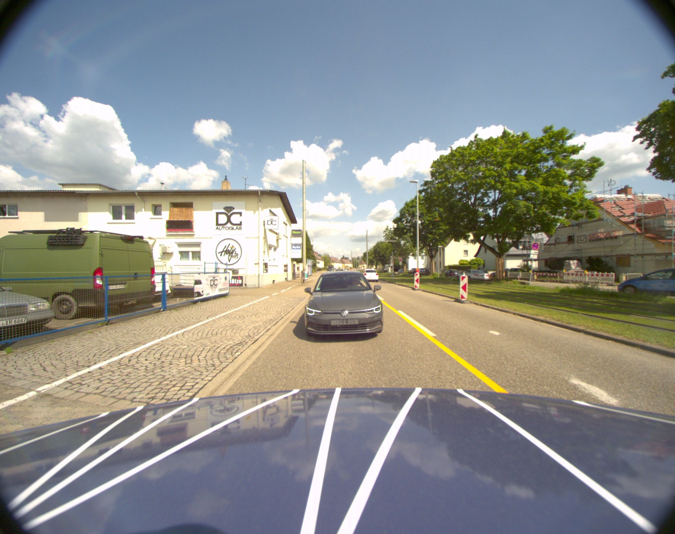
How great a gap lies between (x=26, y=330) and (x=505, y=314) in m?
12.1

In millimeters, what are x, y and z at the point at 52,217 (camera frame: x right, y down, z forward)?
(-21827, -3991, 18077)

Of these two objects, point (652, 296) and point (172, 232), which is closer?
point (652, 296)

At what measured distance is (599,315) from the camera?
824 centimetres

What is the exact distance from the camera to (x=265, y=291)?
16028 millimetres

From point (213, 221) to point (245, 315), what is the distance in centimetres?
1260

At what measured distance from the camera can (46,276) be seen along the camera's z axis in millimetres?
6589

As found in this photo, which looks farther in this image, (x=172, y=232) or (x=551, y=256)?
(x=551, y=256)

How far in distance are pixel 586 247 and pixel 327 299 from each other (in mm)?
35912

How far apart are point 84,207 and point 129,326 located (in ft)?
61.3

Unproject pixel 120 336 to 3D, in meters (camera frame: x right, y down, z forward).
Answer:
(-5.18, 1.59, 5.63)

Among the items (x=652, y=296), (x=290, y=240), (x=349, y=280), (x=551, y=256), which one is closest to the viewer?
(x=349, y=280)

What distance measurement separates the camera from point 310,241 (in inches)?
2899

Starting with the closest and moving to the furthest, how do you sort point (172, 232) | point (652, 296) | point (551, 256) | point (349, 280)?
1. point (349, 280)
2. point (652, 296)
3. point (172, 232)
4. point (551, 256)

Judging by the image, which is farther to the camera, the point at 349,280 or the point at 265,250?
the point at 265,250

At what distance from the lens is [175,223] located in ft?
57.7

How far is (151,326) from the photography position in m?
6.63

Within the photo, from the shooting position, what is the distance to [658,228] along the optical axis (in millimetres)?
21712

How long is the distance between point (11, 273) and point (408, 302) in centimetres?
1318

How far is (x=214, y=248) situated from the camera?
17.9 m

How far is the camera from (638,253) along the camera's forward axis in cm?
2318

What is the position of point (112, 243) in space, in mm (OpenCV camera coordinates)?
(-6861, -783, 7182)

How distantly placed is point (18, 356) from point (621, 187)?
1893 inches
